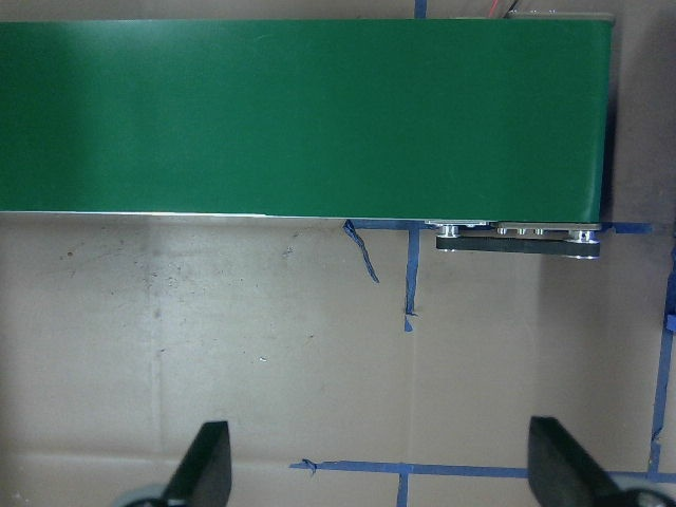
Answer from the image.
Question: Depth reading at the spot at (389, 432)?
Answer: Roughly 0.481 m.

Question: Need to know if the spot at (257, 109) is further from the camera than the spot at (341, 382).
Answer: No.

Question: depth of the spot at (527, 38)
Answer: Roughly 0.365 m.

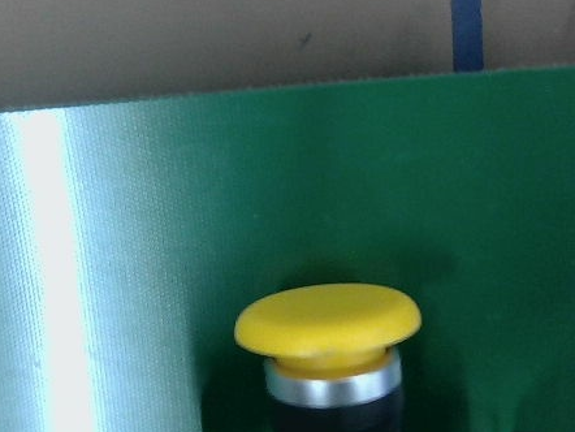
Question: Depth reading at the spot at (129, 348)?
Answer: Roughly 0.152 m.

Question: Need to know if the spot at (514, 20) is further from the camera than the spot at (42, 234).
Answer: Yes.

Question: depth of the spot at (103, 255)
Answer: Roughly 0.151 m.

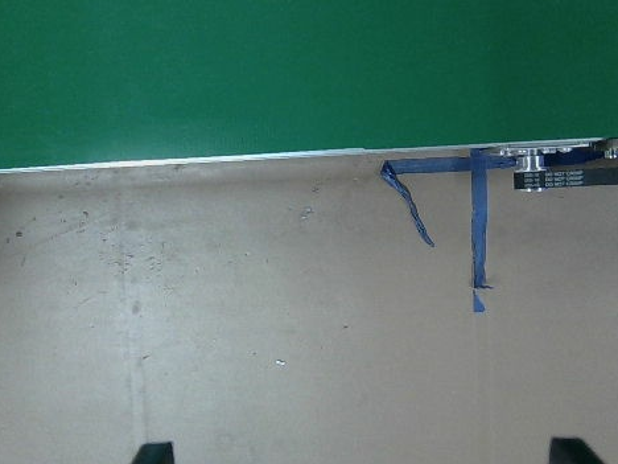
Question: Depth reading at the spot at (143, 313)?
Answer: Roughly 0.447 m.

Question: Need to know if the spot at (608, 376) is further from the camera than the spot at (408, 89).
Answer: Yes.

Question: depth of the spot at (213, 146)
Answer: Roughly 0.354 m.

